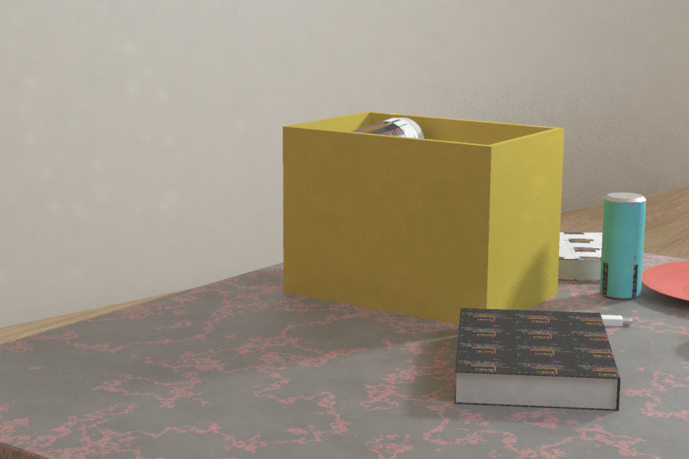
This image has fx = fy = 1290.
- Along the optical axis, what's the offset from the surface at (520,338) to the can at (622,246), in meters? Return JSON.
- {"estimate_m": 0.26}
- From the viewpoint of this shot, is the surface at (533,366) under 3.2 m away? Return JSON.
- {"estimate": true}
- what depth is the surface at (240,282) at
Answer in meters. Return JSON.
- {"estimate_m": 1.74}
